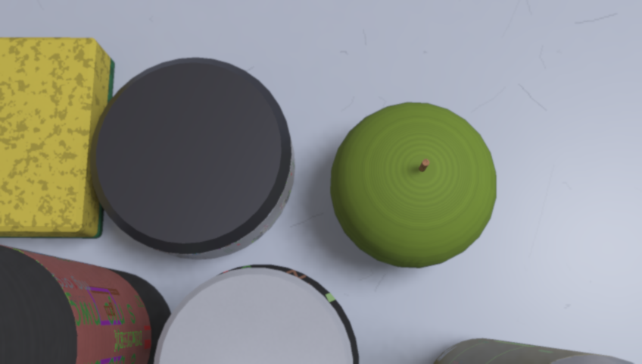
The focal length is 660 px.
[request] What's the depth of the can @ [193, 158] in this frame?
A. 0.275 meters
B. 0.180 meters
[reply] A. 0.275 meters
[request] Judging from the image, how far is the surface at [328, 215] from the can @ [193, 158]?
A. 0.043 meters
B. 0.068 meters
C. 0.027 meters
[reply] B. 0.068 meters
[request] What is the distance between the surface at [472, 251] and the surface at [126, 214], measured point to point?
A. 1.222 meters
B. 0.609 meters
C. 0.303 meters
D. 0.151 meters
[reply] D. 0.151 meters
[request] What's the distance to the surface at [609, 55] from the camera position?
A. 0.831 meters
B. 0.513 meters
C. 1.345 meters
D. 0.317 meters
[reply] D. 0.317 meters
